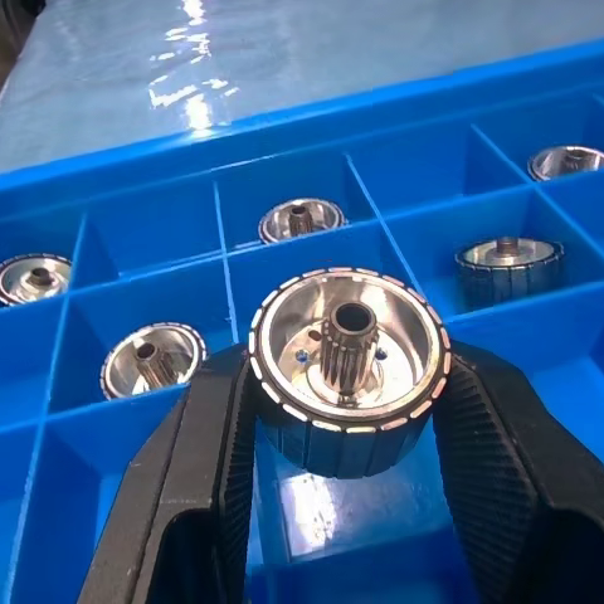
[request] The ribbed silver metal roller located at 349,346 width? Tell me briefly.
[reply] Probably around 33 millimetres.
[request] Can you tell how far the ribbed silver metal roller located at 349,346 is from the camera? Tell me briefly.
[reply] Estimated at 83 millimetres.
